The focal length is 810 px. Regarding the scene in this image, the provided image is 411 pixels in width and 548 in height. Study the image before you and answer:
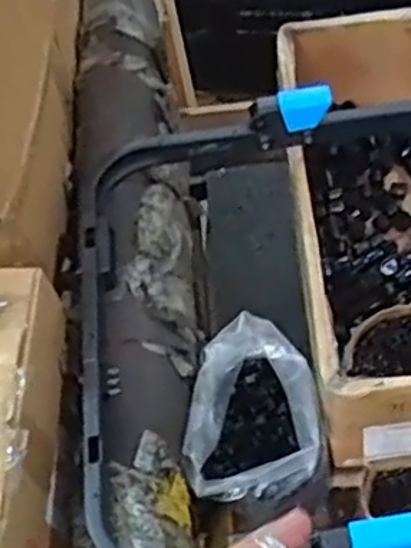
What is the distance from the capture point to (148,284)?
2.817 feet

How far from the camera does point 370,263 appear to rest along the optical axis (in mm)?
1009

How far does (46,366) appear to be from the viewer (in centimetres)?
77.5

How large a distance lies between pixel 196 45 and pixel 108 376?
1.481 metres

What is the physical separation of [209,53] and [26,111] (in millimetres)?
1322

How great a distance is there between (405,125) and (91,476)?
696 millimetres

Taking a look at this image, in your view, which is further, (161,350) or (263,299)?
(263,299)

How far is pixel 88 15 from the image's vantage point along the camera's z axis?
110.8 cm

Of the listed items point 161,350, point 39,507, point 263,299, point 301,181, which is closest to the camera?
point 39,507

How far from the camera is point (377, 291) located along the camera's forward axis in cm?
99.8

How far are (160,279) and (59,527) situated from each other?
0.891ft

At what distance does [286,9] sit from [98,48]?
3.366ft

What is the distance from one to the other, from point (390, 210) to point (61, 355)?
1.633 ft

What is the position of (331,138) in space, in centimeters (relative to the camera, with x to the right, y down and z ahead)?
(17.0, -17.7, 112.4)

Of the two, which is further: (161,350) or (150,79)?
(150,79)

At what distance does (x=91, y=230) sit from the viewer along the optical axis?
0.862 m

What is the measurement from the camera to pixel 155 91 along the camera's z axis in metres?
1.037

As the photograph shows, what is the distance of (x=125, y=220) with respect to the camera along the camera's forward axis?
893 millimetres

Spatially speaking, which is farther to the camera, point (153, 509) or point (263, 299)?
point (263, 299)

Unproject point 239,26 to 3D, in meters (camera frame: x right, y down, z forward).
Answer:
(0.088, -0.571, 2.060)

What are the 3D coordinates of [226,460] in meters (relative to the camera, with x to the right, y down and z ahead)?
(0.021, 0.199, 0.858)

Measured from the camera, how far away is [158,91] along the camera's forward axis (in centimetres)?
104.2

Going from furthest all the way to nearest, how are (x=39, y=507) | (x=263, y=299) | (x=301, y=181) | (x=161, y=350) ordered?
(x=263, y=299)
(x=301, y=181)
(x=161, y=350)
(x=39, y=507)
